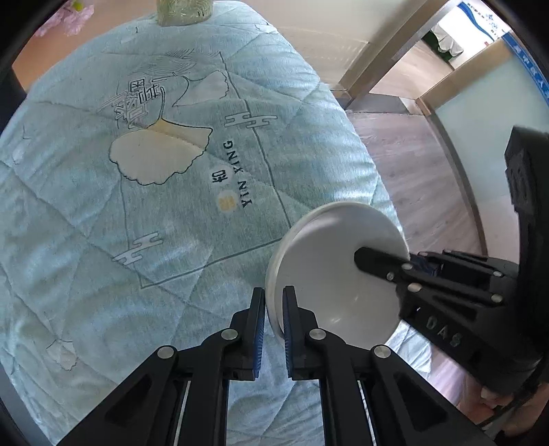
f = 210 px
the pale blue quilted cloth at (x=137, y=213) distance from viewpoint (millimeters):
108
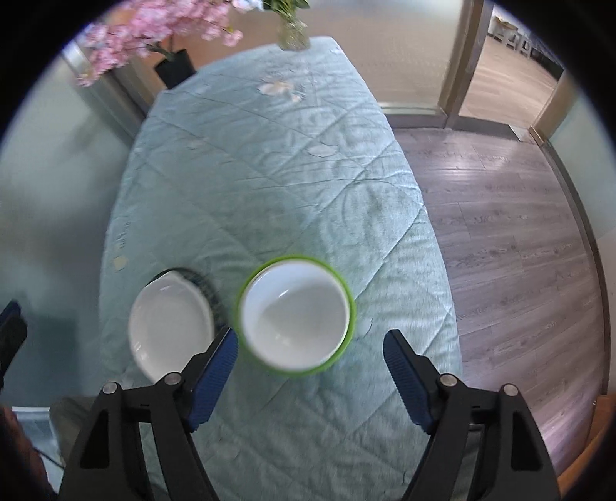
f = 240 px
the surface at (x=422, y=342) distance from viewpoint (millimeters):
254
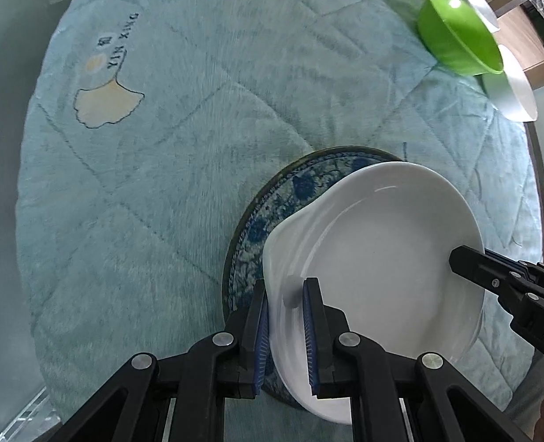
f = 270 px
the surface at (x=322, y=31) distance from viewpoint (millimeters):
183
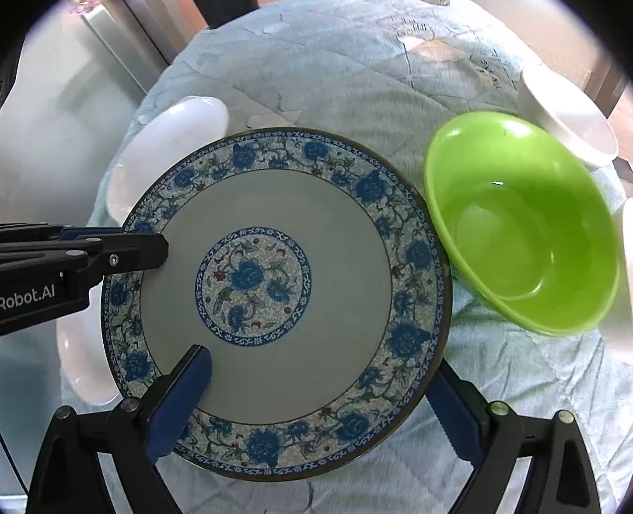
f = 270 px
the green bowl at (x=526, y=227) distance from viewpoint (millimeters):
138
